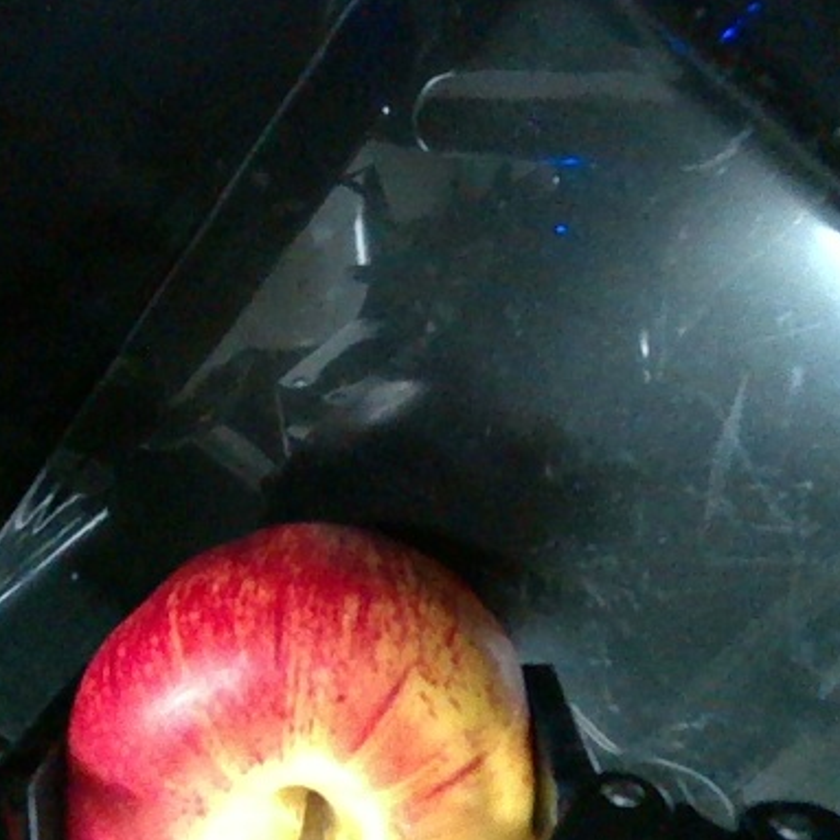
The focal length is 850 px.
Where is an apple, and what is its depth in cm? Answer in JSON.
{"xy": [301, 746], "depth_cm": 11.9}
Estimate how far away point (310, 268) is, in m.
0.158
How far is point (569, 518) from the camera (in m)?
0.161
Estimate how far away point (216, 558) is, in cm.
14.1
